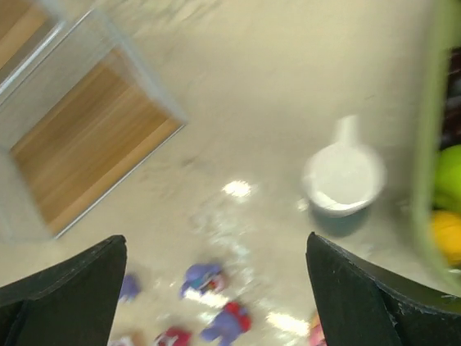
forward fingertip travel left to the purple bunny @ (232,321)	58 mm
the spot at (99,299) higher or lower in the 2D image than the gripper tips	Lower
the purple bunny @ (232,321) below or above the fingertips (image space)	Below
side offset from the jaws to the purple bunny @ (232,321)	Right: 19 mm
